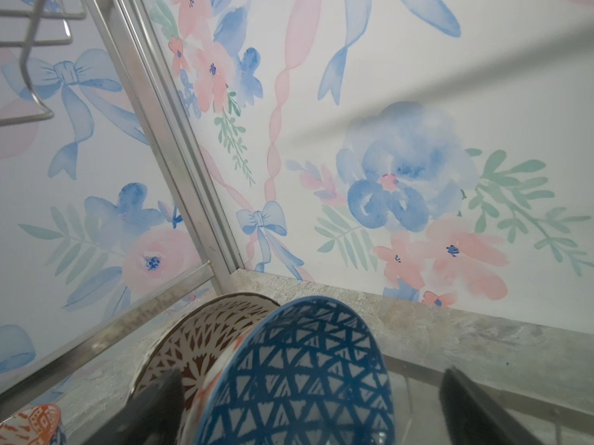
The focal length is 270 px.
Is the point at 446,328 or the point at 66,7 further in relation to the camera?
the point at 66,7

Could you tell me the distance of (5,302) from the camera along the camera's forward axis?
390 mm

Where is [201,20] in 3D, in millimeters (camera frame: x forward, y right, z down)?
(420, -140, -280)

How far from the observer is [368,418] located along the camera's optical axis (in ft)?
0.502

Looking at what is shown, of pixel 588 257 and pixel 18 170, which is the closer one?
pixel 588 257

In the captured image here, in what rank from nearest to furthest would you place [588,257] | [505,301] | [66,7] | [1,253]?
1. [588,257]
2. [505,301]
3. [1,253]
4. [66,7]

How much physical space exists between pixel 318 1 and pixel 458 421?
353 millimetres

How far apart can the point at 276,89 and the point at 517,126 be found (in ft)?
0.919

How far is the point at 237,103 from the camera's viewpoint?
0.435 meters

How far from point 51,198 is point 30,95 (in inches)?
5.39

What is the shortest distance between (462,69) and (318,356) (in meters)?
0.248

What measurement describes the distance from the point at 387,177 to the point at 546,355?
0.686 feet

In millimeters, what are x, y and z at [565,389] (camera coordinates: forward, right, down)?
(185, 198, 115)

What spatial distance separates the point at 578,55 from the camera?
18.3 centimetres

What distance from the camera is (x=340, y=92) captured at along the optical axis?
31.5 cm

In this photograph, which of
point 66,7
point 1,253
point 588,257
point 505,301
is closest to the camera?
point 588,257

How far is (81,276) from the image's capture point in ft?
1.476

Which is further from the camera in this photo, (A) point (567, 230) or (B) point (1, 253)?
(B) point (1, 253)

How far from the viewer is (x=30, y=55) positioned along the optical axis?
413 millimetres

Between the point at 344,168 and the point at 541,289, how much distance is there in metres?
0.236

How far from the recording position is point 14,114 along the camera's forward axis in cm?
40.0

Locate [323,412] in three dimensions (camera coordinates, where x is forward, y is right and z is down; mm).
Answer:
(158, 16, 106)

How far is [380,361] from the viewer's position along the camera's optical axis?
0.510ft
